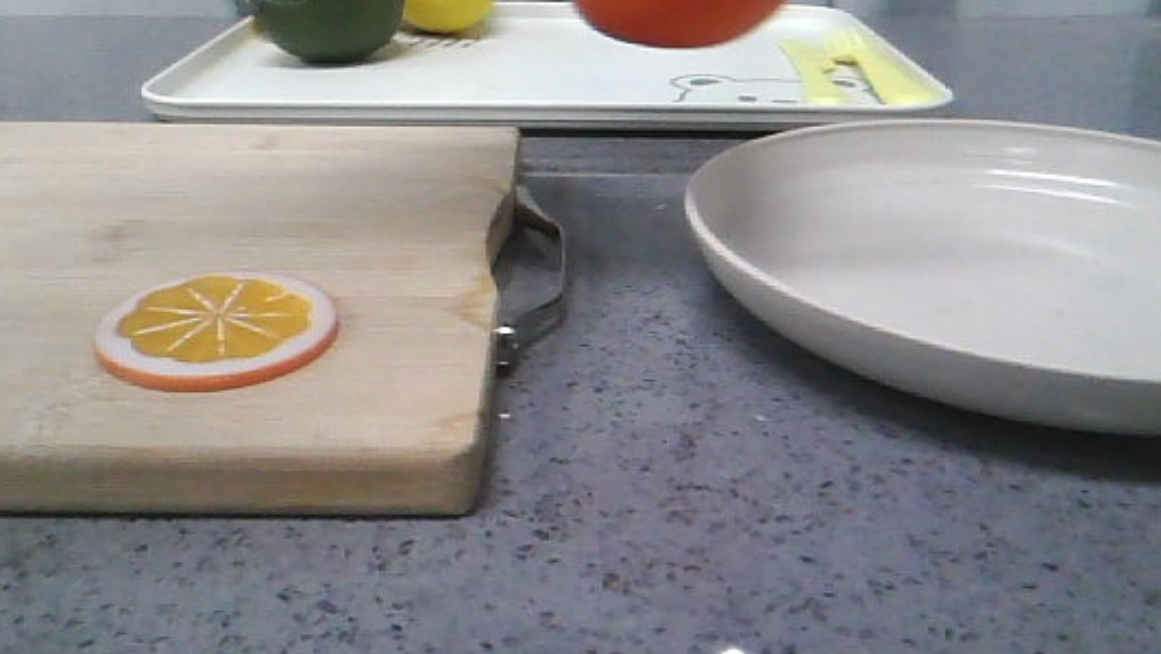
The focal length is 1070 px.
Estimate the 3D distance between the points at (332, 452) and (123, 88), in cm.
63.8
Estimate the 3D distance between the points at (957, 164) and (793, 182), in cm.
6.5
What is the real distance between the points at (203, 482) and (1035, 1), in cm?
75.9
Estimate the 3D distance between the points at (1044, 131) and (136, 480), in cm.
32.8
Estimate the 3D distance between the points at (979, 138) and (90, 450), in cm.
32.1
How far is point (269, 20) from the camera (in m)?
0.571
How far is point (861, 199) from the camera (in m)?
0.385
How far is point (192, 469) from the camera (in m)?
0.220
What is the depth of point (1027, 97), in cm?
81.7
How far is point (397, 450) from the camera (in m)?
0.219
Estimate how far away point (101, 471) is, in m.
0.221
